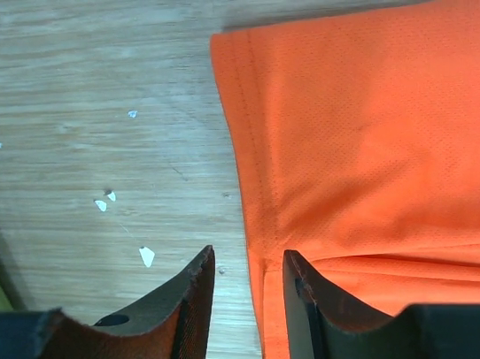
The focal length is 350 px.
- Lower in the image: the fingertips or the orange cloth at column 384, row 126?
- the fingertips
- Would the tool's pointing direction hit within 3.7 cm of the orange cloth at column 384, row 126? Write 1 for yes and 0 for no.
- 0
